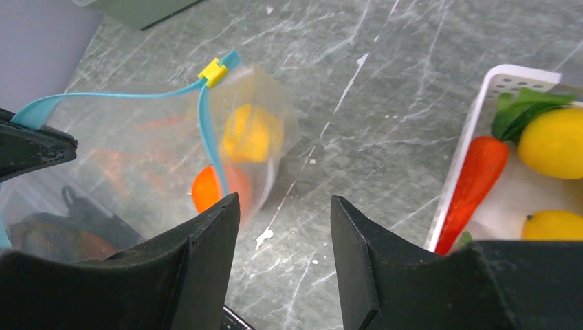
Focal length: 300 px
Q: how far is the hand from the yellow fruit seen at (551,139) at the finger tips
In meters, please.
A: 0.316 m
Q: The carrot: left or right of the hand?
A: Right
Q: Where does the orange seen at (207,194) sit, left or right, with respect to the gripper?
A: Left
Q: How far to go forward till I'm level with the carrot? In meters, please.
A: 0.140 m
